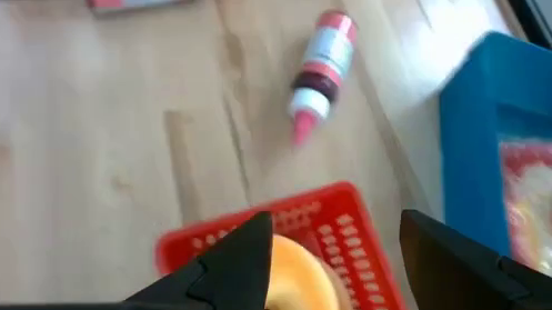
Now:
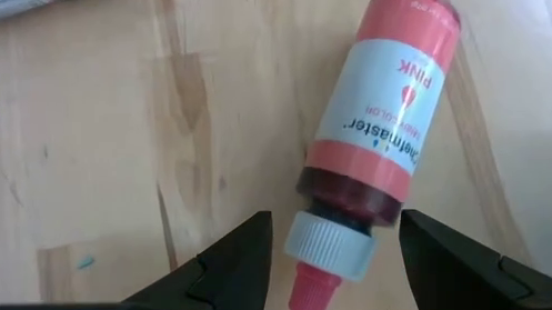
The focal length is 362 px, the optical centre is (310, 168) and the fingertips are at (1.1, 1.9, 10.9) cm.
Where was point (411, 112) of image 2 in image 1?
[339, 54]
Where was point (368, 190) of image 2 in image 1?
[326, 78]
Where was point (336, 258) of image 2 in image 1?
[316, 101]
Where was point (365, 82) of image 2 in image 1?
[321, 41]
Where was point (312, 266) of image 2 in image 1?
[306, 106]
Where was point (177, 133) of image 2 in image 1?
[230, 67]
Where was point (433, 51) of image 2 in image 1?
[345, 32]
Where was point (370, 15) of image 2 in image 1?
[319, 19]
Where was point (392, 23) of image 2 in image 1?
[330, 21]
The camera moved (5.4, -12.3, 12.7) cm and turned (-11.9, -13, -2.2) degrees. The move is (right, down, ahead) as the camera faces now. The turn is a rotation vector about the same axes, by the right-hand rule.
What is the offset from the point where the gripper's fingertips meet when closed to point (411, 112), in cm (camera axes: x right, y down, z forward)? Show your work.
Same point in image 1: (339, 54)
Lens distortion: small
Without the rotation = (339, 54) rotated by (11.9, 13, 2.2) degrees = (439, -41)
Parallax in y = -41 - 112 = -153 px
Pixels from centre = -41 - 168 = -209 px
Depth = (focal length * move down - pixels from centre * move ahead) / parallax = (362 * (-12.3) - (-209) * 12.7) / (-153) = (-4452.6 - (-2654.3)) / (-153) = -1798.3 / (-153) = 11.8 cm
Right of the camera = (x - centre x) * depth / focal length = (411 - 310) * 11.8 / 362 = 3.3 cm
Down from the camera = (y - centre y) * depth / focal length = (112 - 168) * 11.8 / 362 = -1.8 cm
From the fingertips = (right, down, depth) - fingertips = (3.3, -1.8, 11.8) - (1.1, 1.9, 10.9) = (2.2, -3.7, 0.9) cm
Between the fingers? no
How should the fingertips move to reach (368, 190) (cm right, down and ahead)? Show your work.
Same point in image 1: (326, 78)
Lens distortion: small
Without the rotation = (326, 78) rotated by (11.9, 13, 2.2) degrees = (421, -11)
Parallax in y = -11 - 190 = -201 px
Pixels from centre = -11 - 168 = -179 px
Depth = (focal length * move down - pixels from centre * move ahead) / parallax = (362 * (-12.3) - (-179) * 12.7) / (-201) = (-4452.6 - (-2273.3)) / (-201) = -2179.3 / (-201) = 10.8 cm
Right of the camera = (x - centre x) * depth / focal length = (368 - 310) * 10.8 / 362 = 1.7 cm
Down from the camera = (y - centre y) * depth / focal length = (190 - 168) * 10.8 / 362 = 0.7 cm
From the fingertips = (right, down, depth) - fingertips = (1.7, 0.7, 10.8) - (1.1, 1.9, 10.9) = (0.6, -1.2, -0.1) cm
Between the fingers? maybe
